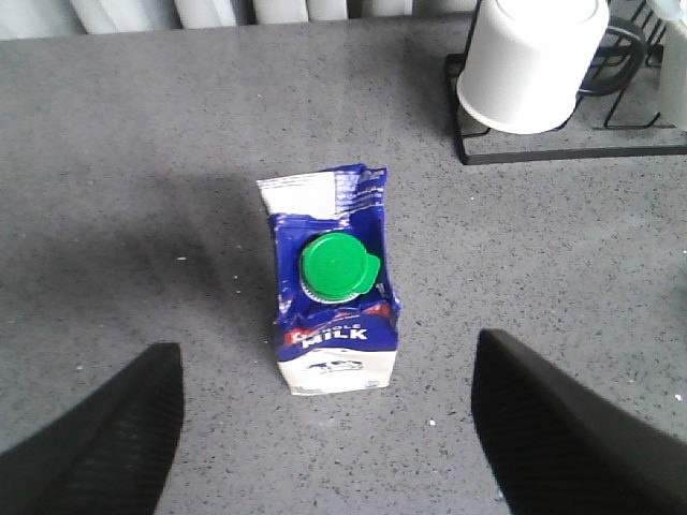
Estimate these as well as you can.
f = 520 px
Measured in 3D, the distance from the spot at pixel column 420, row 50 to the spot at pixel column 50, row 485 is 56.5 cm.
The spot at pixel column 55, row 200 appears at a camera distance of 48.7 cm.
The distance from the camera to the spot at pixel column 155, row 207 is 48.2 cm.
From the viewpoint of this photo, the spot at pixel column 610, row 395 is 40.2 cm away.
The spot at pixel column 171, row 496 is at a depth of 37.5 cm.
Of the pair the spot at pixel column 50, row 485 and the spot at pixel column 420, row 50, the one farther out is the spot at pixel column 420, row 50.
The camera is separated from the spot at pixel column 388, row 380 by 38.8 cm.
